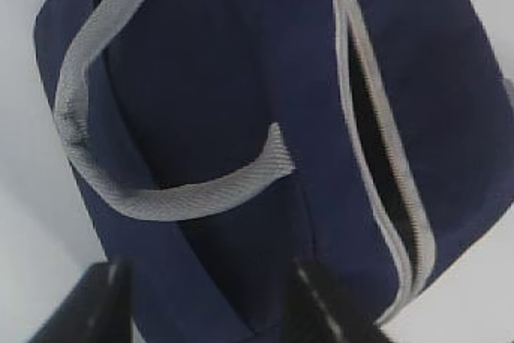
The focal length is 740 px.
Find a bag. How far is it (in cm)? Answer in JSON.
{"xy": [270, 66], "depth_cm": 28.5}
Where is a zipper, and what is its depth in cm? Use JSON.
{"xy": [399, 213], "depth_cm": 30.7}
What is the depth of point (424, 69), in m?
0.32
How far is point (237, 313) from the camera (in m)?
0.34
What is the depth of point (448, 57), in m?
0.33
